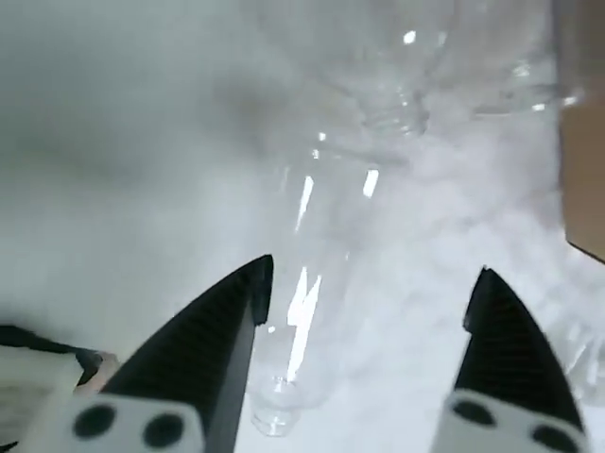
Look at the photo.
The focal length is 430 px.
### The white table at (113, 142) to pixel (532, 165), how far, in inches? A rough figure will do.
7

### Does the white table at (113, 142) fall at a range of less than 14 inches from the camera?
Yes

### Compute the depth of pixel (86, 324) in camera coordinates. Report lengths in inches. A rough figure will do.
7

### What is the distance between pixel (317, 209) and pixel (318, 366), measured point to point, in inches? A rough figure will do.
3

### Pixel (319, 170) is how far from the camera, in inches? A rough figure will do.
7

